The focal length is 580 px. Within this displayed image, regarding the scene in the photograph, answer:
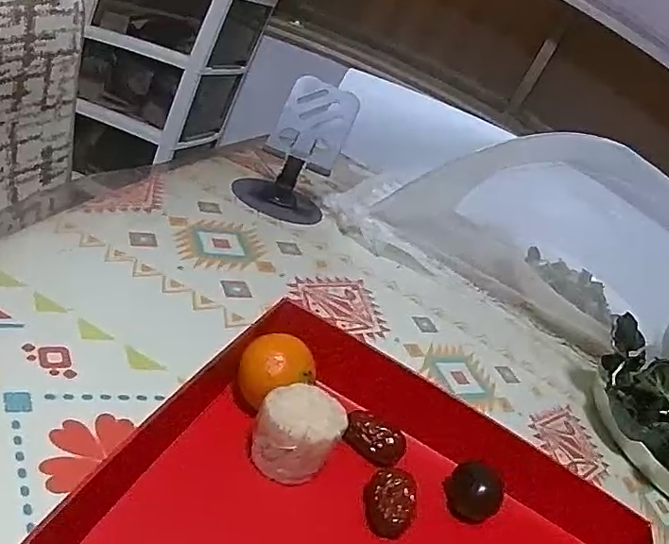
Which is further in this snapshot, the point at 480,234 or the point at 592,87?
the point at 592,87

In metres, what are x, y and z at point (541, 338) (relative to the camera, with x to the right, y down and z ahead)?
(0.187, 0.054, 0.499)

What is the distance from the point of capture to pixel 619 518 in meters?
0.260

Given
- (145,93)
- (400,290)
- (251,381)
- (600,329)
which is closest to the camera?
(251,381)

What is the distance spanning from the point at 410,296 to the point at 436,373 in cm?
9.6

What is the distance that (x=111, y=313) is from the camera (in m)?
0.283

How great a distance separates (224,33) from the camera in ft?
4.266

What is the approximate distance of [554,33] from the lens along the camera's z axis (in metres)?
1.389

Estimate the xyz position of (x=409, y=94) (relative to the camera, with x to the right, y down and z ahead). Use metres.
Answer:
(0.121, -0.304, 0.944)

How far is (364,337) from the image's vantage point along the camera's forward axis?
1.193 feet

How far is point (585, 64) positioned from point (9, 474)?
157.0 centimetres

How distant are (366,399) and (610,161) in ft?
1.388

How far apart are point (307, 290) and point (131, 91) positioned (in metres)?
1.197

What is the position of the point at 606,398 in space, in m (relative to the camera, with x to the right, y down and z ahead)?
(0.209, 0.087, 0.404)

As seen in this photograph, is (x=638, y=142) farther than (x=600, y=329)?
Yes

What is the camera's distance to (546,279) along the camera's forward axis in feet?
1.928

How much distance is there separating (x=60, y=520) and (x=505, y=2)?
1.602 meters

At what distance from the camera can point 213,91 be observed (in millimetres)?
1414

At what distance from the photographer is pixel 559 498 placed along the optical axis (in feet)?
0.880

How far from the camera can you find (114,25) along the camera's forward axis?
1.323 metres

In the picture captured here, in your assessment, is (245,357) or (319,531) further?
(245,357)

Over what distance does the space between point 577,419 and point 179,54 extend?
1.225 metres

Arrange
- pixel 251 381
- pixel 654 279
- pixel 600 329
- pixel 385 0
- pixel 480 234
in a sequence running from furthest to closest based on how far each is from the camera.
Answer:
pixel 385 0, pixel 654 279, pixel 480 234, pixel 600 329, pixel 251 381
